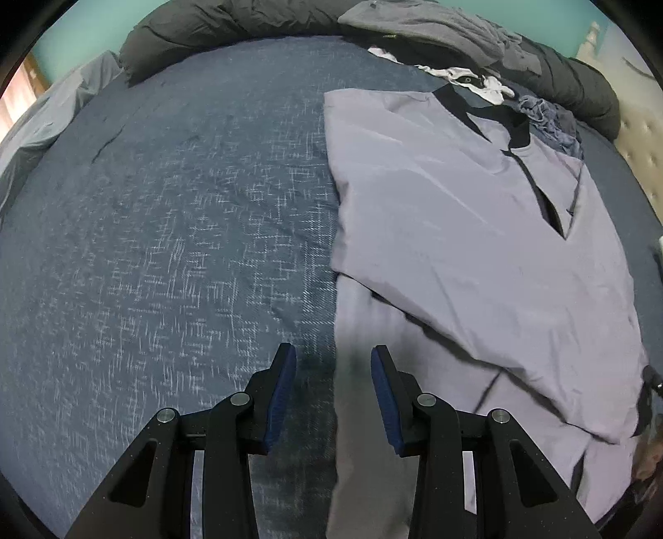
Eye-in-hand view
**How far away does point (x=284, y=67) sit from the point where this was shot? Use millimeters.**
The depth is 333 mm.

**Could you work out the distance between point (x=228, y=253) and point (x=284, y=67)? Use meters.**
Close to 0.392 m.

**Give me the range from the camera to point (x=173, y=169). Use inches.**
It's roughly 8.6 in from the lens.

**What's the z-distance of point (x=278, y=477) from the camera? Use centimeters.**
Roughly 12.3 cm from the viewpoint.

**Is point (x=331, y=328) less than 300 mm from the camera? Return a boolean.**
true

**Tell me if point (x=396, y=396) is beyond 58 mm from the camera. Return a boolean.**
true

